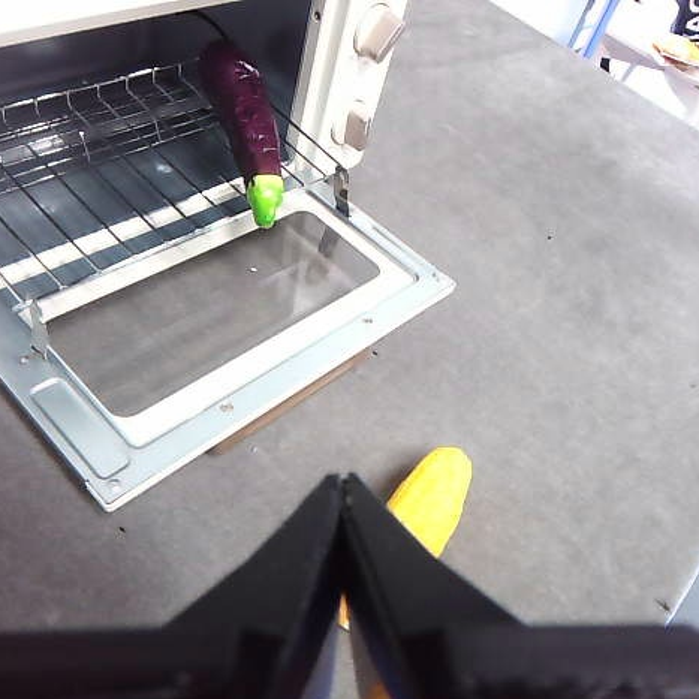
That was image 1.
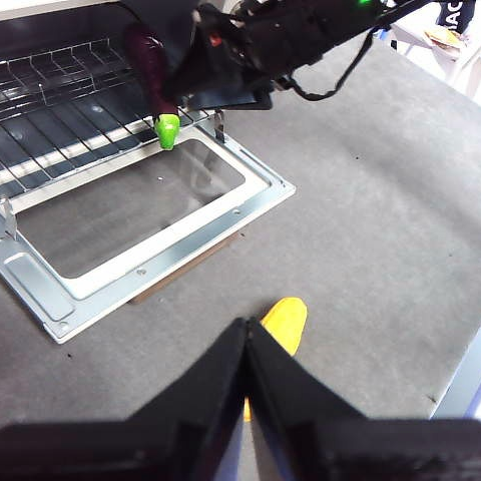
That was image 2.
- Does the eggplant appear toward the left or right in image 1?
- Left
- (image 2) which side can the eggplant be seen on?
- Left
